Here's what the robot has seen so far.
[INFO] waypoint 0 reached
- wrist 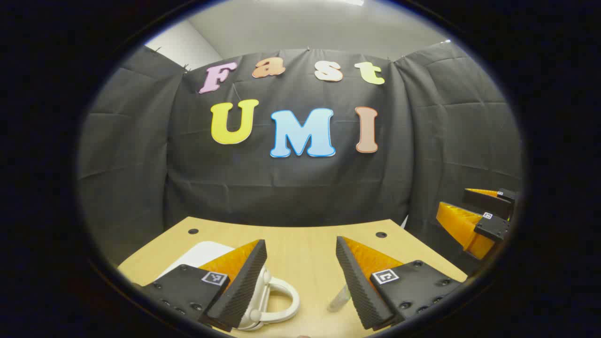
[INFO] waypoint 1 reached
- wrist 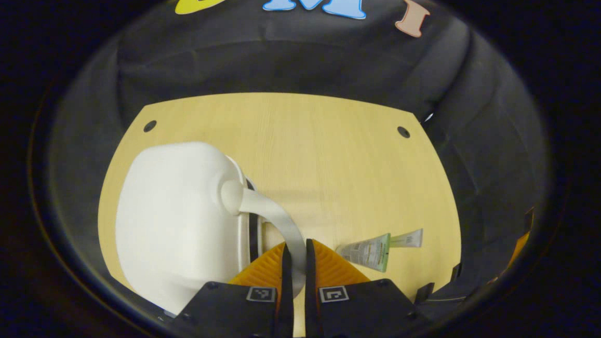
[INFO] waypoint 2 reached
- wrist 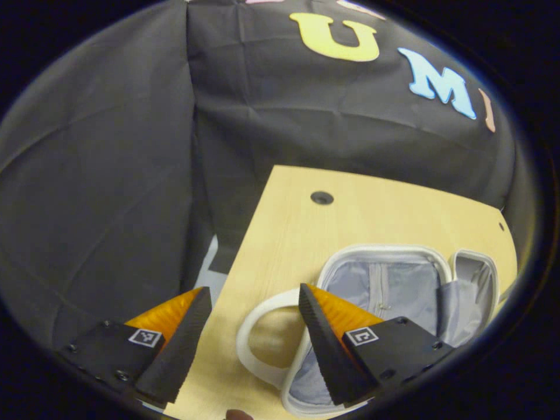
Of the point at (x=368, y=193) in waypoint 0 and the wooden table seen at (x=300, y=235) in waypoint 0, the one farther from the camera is the point at (x=368, y=193) in waypoint 0.
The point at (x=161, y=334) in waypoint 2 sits 5.7 cm from the camera.
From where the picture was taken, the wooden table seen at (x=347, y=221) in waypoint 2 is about 44.0 cm away.
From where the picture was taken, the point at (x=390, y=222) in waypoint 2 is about 44.8 cm away.
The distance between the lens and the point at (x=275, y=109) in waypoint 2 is 68.0 cm.
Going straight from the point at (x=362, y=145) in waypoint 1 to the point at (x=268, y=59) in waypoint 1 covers 60.9 cm.
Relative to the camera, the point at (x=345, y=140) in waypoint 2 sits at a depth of 71.3 cm.
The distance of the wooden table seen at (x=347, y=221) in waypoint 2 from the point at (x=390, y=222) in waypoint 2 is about 13.7 cm.
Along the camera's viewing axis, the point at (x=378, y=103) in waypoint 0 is 100.4 cm out.
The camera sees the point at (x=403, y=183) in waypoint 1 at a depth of 43.9 cm.
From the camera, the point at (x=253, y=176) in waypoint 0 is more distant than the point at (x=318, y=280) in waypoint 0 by 64.3 cm.
